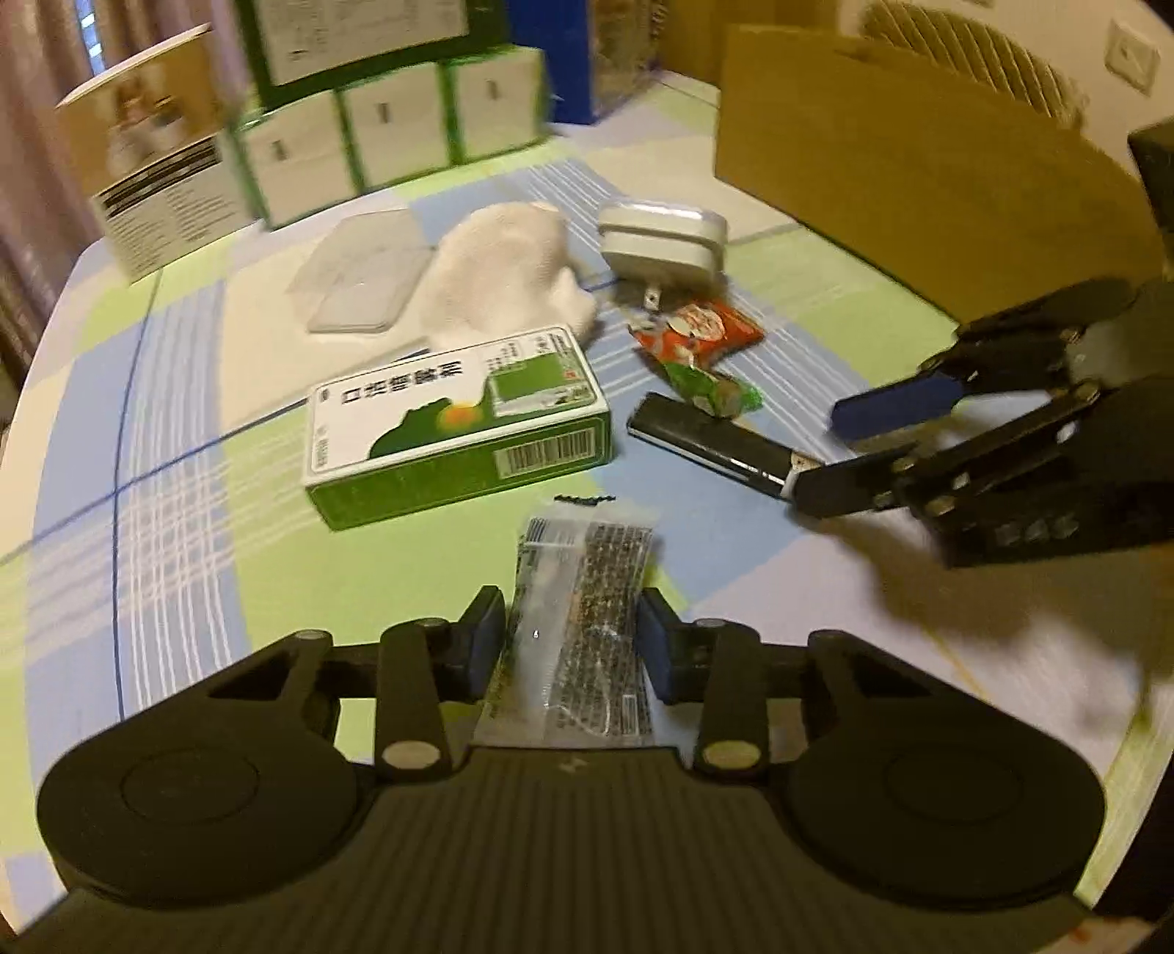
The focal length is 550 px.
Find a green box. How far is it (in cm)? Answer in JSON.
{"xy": [425, 432], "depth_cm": 19.2}
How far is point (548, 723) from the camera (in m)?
0.13
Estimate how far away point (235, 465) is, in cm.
22.3
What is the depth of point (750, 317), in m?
0.28
